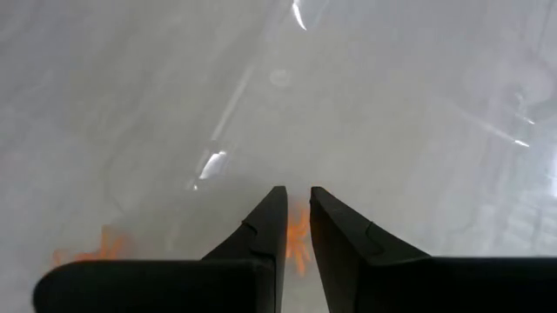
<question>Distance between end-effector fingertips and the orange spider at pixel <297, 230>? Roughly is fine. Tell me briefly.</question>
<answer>Around 27mm, I'd say.</answer>
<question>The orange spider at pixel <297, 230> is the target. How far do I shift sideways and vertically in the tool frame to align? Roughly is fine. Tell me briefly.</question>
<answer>The gripper should go 1mm left and 22mm down.</answer>
